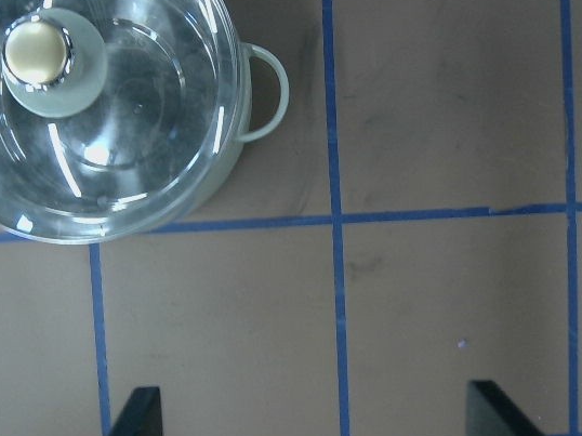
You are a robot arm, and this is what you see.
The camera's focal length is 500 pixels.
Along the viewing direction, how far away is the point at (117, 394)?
I'd say 50.7 centimeters.
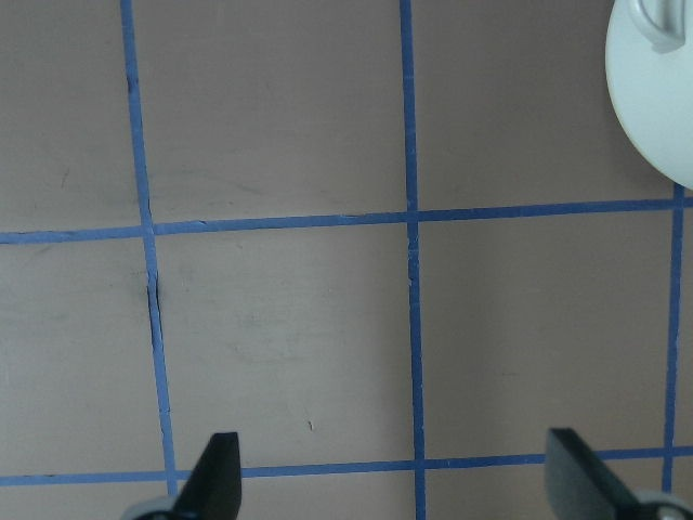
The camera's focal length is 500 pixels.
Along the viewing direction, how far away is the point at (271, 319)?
I'd say 46.5 centimeters.
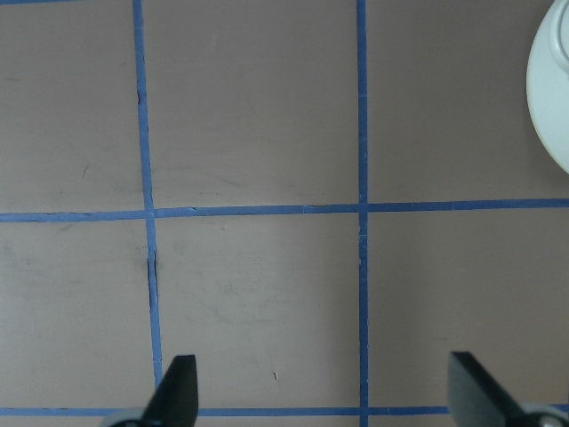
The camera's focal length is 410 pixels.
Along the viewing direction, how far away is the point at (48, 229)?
I'd say 46.9 centimeters.
